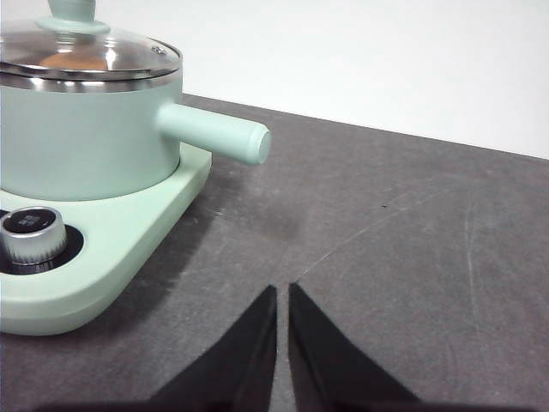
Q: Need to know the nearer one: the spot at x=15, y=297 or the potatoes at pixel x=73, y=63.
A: The spot at x=15, y=297 is nearer.
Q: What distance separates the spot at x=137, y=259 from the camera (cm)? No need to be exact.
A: I'd estimate 26 cm.
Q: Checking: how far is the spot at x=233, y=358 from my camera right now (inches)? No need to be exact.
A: About 3 in from the camera.
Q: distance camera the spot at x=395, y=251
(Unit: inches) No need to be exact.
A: 15 in, roughly.
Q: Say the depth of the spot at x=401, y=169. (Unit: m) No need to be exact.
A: About 0.56 m.
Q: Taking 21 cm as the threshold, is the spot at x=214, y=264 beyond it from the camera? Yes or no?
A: Yes.
